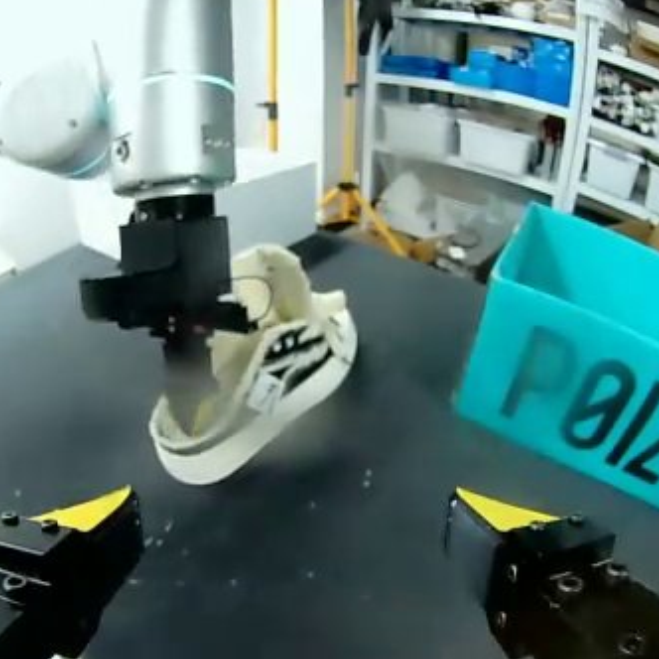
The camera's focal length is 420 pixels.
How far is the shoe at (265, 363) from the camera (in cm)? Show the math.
Actual size ≈ 20.1 cm
Edges: (201, 483), (309, 282)
Size in the image = sqrt((309 - 201)^2 + (483 - 282)^2) = 228 px
Distance from the camera = focal length * actual size / size in the image = 420 * 20.1 / 228 = 37.0 cm
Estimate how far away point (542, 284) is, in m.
0.528
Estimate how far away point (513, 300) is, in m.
0.304
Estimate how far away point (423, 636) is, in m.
0.232
